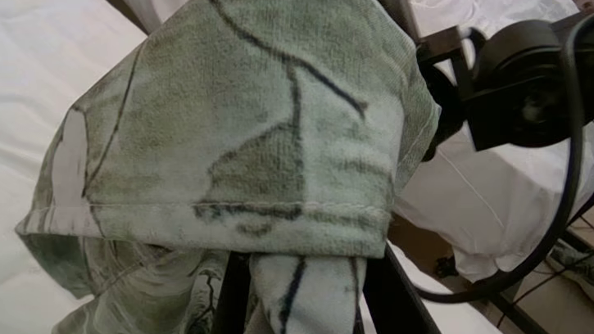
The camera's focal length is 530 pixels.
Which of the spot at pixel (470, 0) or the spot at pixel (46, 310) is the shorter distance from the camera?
Going with the spot at pixel (46, 310).
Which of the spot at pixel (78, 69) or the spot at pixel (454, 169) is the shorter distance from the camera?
Going with the spot at pixel (78, 69).
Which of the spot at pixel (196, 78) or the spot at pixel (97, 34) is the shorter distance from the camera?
Going with the spot at pixel (196, 78).
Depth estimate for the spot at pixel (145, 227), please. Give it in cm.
10.0 cm, roughly.
